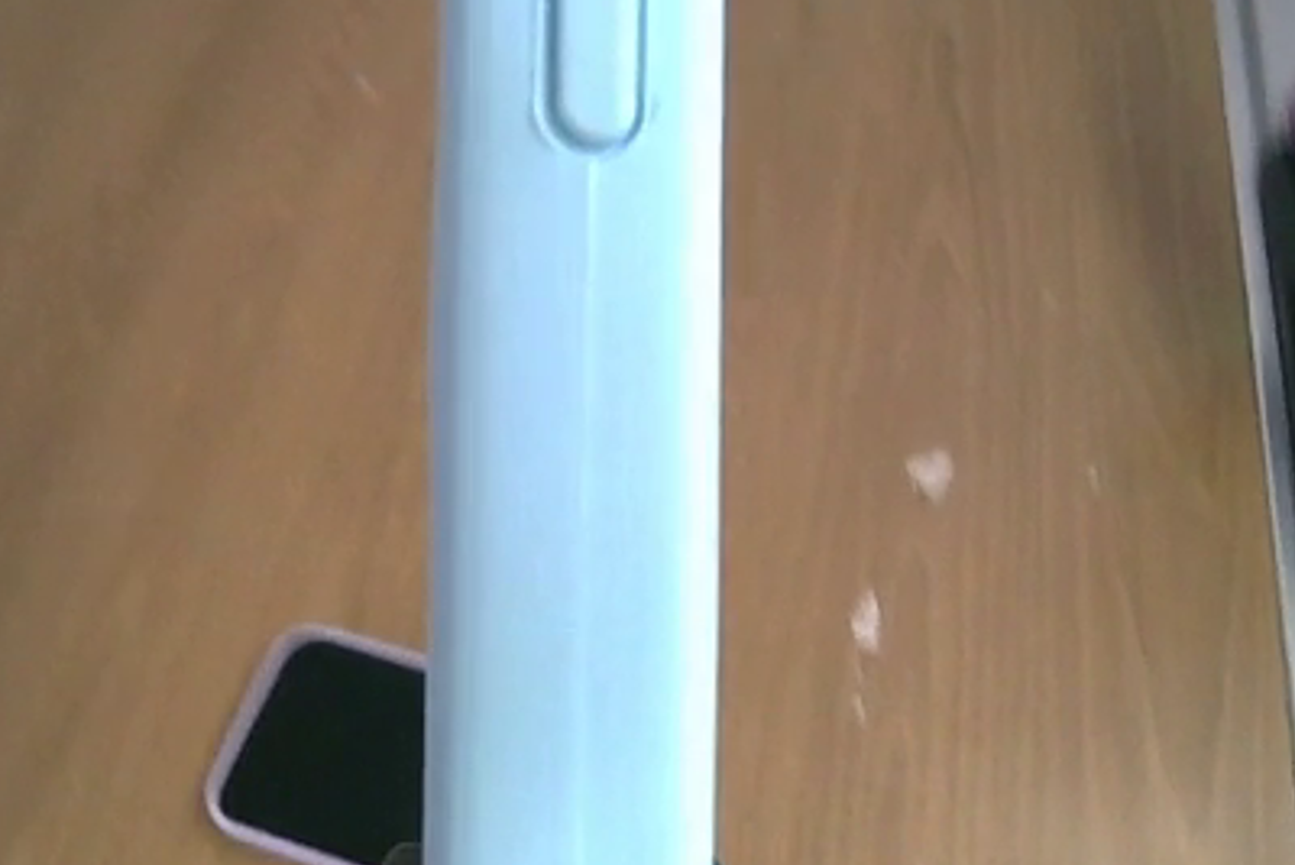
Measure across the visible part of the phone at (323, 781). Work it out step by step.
True size: about 7.5 cm
Opposite edges: (295, 859), (375, 643)
Apparent size = sqrt((375 - 295)^2 + (859 - 643)^2) = 230 px
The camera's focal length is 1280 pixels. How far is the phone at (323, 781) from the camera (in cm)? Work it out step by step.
Depth = focal length * true size / apparent size = 1280 * 7.5 / 230 = 41.7 cm
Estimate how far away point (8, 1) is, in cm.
64.9
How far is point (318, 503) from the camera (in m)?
0.481
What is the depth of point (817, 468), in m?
0.479
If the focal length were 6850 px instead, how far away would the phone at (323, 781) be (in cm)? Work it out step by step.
Depth = focal length * true size / apparent size = 6850 * 7.5 / 230 = 223.4 cm
